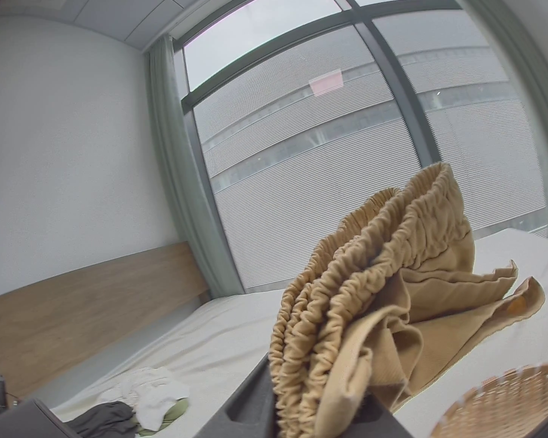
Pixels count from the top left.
Between pixel <231, 216> and pixel <303, 161>, what's closest to the camera?
pixel <303, 161>
Between pixel <212, 112> and pixel <372, 75>, what's closest to the camera?
pixel <372, 75>
Between pixel <308, 189> and pixel <232, 199>, what's closest to the camera?
pixel <308, 189>
Distance of pixel <260, 269> from camera < 0.9 metres? (Y/N)
N.
How far does pixel <231, 216> sit from pixel <212, 112>? [m]
0.86
Calculate the distance from pixel <232, 199> to pixel <303, 161>. [m]
0.57
Could you tell me how far apart pixel <308, 189> and pixel <372, 75> really are? [m]
0.84
